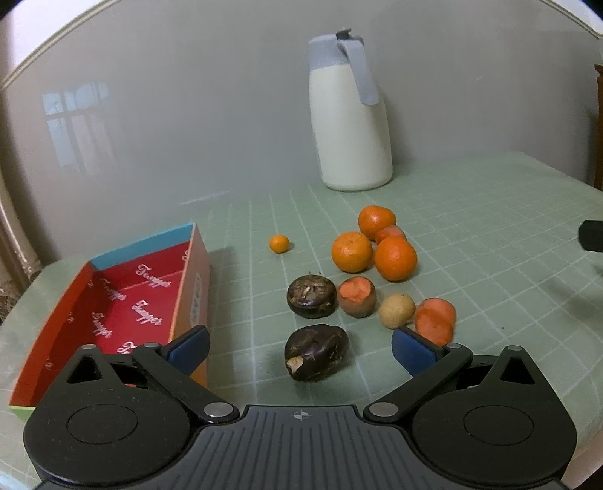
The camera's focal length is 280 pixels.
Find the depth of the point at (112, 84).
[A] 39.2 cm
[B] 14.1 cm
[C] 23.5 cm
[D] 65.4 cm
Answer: [A]
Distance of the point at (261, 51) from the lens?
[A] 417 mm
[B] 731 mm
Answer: [A]
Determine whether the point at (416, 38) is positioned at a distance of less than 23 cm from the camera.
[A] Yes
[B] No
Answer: [B]
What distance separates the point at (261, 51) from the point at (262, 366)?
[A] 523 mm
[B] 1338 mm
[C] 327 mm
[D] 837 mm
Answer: [A]
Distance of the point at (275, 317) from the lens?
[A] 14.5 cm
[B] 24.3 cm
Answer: [B]
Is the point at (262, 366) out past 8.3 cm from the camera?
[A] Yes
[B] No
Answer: [A]
